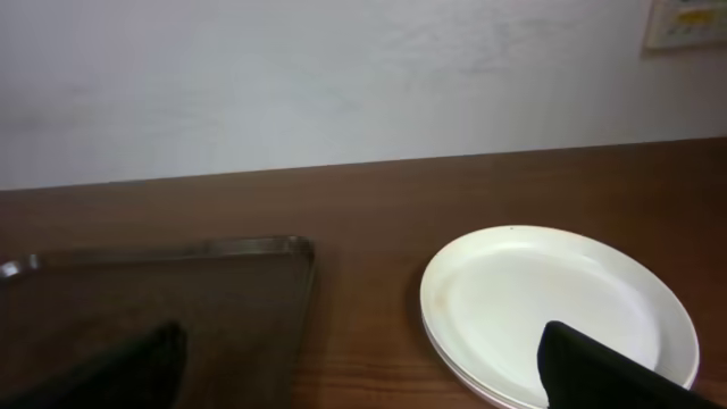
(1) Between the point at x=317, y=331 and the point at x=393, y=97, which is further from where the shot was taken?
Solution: The point at x=393, y=97.
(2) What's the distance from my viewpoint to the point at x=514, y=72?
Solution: Around 0.542m.
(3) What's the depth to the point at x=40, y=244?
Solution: Around 0.507m.
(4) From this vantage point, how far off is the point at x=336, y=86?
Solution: Around 0.575m.
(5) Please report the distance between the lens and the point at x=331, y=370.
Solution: Around 0.282m.
